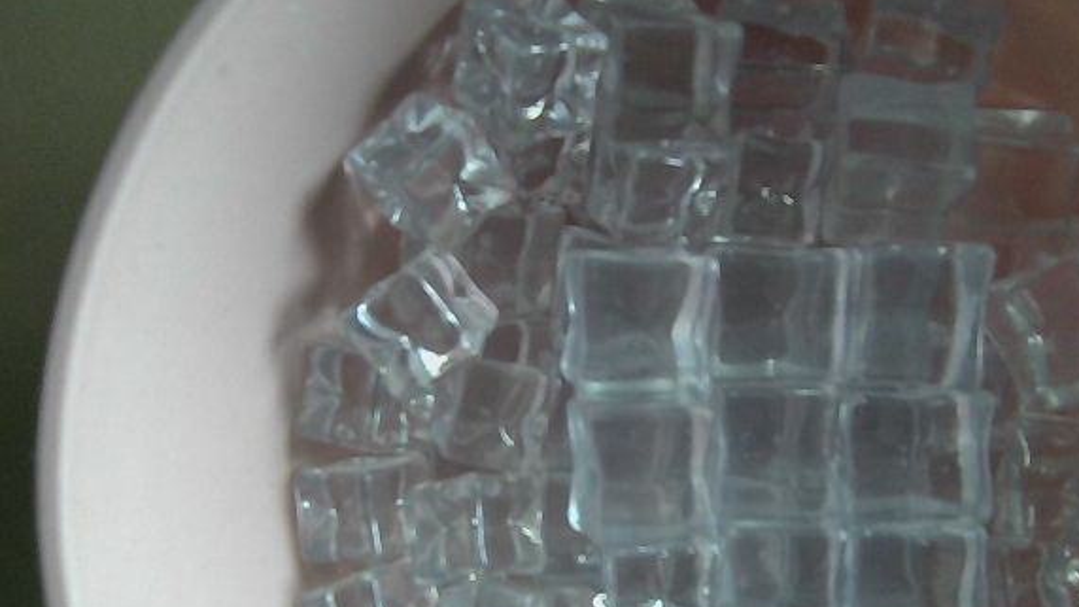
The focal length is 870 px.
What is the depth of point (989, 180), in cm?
15.9
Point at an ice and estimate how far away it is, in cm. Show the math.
Location: (350, 509)
Endpoints: (360, 459), (371, 562)
Span in the image = sqrt((371 - 360)**2 + (562 - 459)**2) = 104 px
Real span ~ 1.9 cm
Depth = focal length * real span / span in the image = 870 * 1.9 / 104 = 15.9 cm
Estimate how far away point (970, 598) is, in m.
0.157
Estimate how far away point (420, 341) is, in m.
0.151
